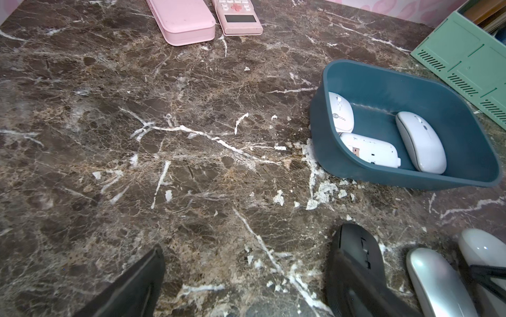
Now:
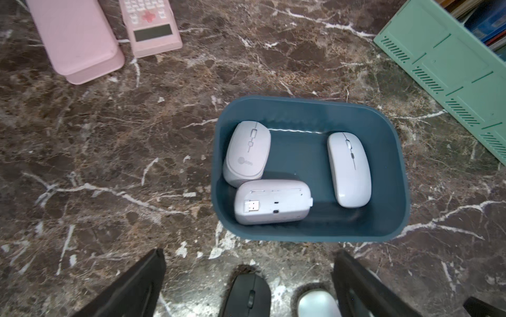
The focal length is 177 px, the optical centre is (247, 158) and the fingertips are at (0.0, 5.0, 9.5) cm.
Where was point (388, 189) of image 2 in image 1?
[468, 153]
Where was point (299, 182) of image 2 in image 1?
[387, 142]
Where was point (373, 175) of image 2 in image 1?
[445, 148]
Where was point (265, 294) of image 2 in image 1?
[374, 244]
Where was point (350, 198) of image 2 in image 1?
[430, 164]
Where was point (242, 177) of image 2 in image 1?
[337, 129]
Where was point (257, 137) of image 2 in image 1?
[342, 102]
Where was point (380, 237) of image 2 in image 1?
[481, 183]
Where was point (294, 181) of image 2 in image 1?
[382, 141]
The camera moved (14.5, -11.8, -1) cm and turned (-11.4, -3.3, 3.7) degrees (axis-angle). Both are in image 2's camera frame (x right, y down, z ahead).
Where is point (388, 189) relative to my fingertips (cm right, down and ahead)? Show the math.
Same point in image 1: (468, 153)
Lens distortion: small
With the camera's turn undone = (468, 153) rotated by (11.4, 3.3, -3.7) degrees = (503, 99)
Parallax in x = 503 - 388 = 115 px
Pixels from centre = 503 - 247 = 256 px
Depth = (focal length × move right - pixels from centre × move ahead) / parallax = (177 × 14.5 - 256 × (-1)) / 115 = (2566.5 - (-256)) / 115 = 2822.5 / 115 = 24.5 cm
Right of the camera ≈ 19.6 cm
Down from the camera ≈ 4.0 cm
From the fingertips = (right, down, depth) - fingertips = (19.6, 4.0, 24.5) - (0.0, 5.0, 9.5) = (19.6, -1.0, 15.0) cm
Is that point where the fingertips would close? no
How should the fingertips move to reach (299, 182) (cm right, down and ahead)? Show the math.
Same point in image 1: (387, 142)
Lens distortion: small
With the camera's turn undone = (387, 142) rotated by (11.4, 3.3, -3.7) degrees = (409, 93)
Parallax in x = 409 - 299 = 110 px
Pixels from centre = 409 - 247 = 162 px
Depth = (focal length × move right - pixels from centre × move ahead) / parallax = (177 × 14.5 - 162 × (-1)) / 110 = (2566.5 - (-162)) / 110 = 2728.5 / 110 = 24.8 cm
Right of the camera = (x - centre x) × depth / focal length = (299 - 247) × 24.8 / 177 = 7.3 cm
Down from the camera = (y - centre y) × depth / focal length = (182 - 158) × 24.8 / 177 = 3.4 cm
From the fingertips = (right, down, depth) - fingertips = (7.3, 3.4, 24.8) - (0.0, 5.0, 9.5) = (7.3, -1.6, 15.3) cm
Is that point where the fingertips would close? no
